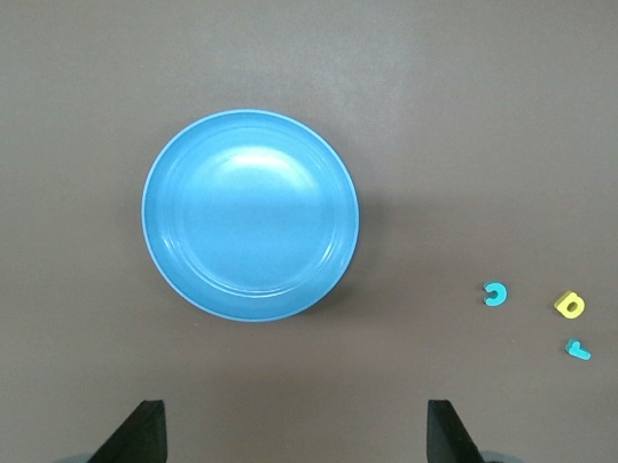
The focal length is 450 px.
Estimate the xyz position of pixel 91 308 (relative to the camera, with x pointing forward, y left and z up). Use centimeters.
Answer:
(45.9, 22.3, -7.9)

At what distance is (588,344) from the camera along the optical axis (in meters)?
0.460

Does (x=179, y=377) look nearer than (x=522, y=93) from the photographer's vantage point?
No

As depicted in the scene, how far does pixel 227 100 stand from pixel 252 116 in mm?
36

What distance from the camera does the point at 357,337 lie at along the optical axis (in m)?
0.461

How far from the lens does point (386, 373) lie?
46.9 centimetres

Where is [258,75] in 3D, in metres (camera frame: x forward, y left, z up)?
(0.410, 0.046, 0.143)

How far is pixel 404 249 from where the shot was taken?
44.1 centimetres

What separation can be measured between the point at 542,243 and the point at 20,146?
515mm

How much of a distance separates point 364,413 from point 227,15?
42.1cm

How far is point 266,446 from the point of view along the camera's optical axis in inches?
19.27

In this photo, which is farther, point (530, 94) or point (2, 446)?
point (2, 446)

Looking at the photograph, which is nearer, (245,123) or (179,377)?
(245,123)

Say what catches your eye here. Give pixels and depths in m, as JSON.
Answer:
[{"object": "blue plate", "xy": [185, 169], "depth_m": 0.420}]

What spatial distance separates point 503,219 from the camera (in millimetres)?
433

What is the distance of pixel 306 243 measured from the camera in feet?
1.427

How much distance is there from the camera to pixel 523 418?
0.479 metres

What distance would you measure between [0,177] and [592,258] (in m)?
0.588
